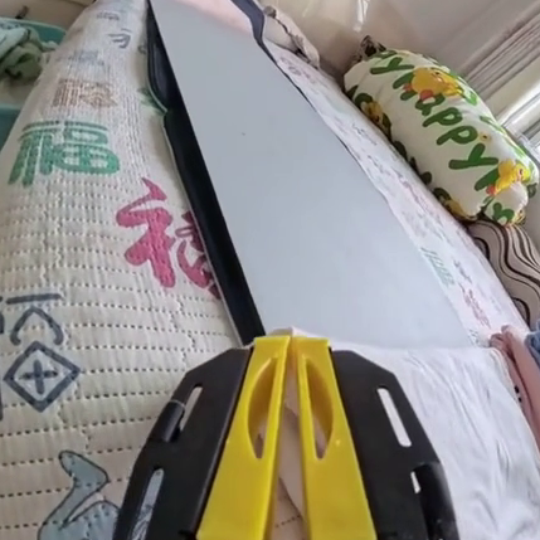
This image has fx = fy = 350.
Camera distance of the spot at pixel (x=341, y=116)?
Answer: The camera is 1205 mm from the spot at pixel (x=341, y=116).
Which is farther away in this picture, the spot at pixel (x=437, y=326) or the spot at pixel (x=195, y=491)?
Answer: The spot at pixel (x=437, y=326) is more distant.
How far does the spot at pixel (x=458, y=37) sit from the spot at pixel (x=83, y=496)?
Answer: About 2978 mm, straight-line.
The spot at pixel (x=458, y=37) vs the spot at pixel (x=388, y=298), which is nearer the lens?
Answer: The spot at pixel (x=388, y=298) is closest.
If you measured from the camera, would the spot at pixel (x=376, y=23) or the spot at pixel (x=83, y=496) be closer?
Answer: The spot at pixel (x=83, y=496), by the look of it.
